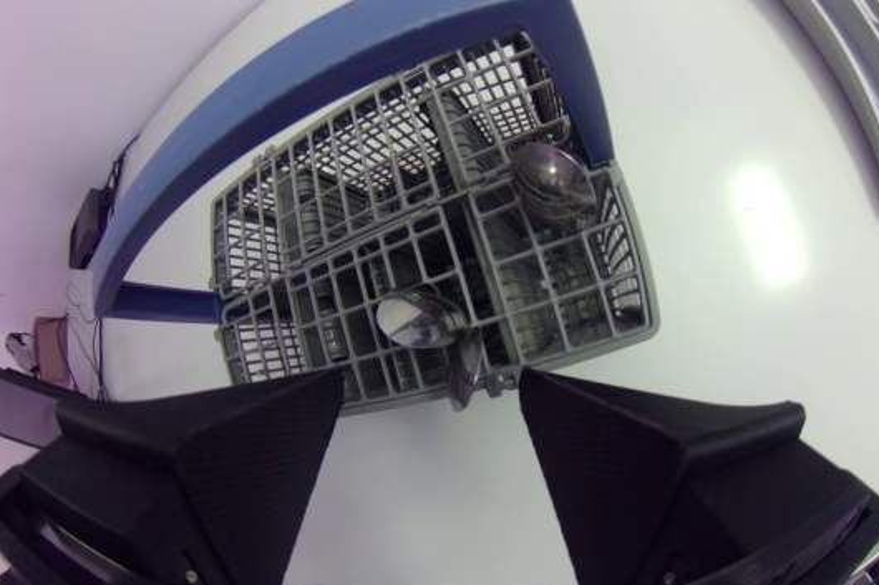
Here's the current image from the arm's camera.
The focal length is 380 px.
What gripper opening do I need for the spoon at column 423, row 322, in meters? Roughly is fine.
0.02
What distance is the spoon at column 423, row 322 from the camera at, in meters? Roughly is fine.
0.12
